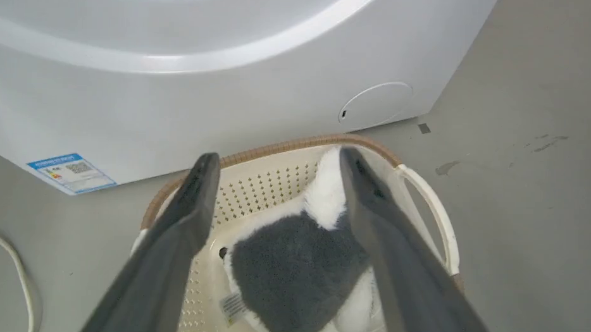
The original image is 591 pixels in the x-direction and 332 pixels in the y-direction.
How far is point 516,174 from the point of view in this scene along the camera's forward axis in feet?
1.690

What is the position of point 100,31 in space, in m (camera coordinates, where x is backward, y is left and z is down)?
(-0.263, 0.183, -0.125)

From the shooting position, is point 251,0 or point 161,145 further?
point 161,145

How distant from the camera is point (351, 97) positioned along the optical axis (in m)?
0.428

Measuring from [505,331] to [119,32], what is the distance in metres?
0.569

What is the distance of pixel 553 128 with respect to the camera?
0.551 m

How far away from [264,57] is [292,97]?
0.270ft

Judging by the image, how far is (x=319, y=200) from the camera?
0.342 metres

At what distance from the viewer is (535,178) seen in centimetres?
51.2

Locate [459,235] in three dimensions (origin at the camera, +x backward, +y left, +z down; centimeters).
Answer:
(-47.5, -23.8, 10.1)

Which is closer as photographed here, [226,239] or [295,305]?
[295,305]

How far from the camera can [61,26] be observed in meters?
0.249

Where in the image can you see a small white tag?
(233, 305)

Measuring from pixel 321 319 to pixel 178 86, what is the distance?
0.292 metres

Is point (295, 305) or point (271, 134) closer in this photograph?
point (295, 305)

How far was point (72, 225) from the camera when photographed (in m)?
0.483

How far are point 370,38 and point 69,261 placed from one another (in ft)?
1.748

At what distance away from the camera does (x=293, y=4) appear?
0.293m
